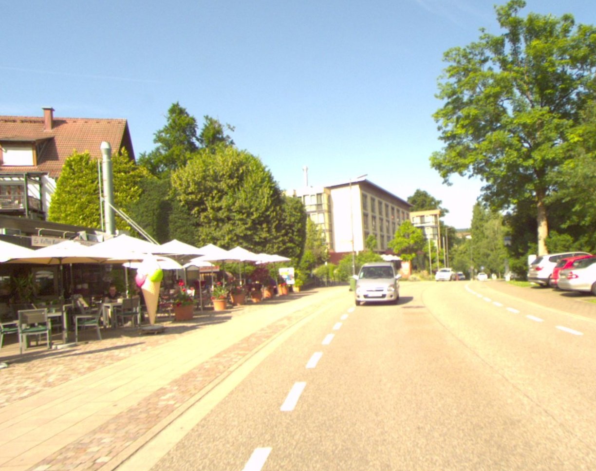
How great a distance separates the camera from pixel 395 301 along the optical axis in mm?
16715

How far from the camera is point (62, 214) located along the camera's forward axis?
1166 inches

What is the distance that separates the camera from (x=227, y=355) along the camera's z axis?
28.8ft

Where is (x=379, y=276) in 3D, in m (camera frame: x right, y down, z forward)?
(3.72, 1.85, 19.26)

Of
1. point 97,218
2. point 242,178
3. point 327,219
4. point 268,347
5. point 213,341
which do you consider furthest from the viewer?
point 327,219

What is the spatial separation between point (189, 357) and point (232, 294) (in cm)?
1138

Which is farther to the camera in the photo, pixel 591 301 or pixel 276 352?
pixel 591 301

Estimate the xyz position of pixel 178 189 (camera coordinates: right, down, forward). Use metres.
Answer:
(-7.69, -3.02, 31.60)

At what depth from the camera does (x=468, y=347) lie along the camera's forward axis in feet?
26.8

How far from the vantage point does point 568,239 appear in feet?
83.9

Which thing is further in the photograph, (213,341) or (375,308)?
(375,308)

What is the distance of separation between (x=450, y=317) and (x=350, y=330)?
371 cm

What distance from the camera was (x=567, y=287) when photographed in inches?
574

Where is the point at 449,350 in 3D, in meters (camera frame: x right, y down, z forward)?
(2.92, 2.19, 7.99)

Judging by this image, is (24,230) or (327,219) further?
(327,219)

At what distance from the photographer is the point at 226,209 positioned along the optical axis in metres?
31.5

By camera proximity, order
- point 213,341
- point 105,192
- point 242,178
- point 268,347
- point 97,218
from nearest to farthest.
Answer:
point 268,347
point 213,341
point 105,192
point 97,218
point 242,178

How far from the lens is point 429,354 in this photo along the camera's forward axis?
7.74m

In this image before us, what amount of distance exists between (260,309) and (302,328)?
6.64 meters

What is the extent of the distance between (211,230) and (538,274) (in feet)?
67.6

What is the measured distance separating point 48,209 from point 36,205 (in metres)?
1.03

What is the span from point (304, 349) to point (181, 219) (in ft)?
76.5

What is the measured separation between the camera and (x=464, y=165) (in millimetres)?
26761
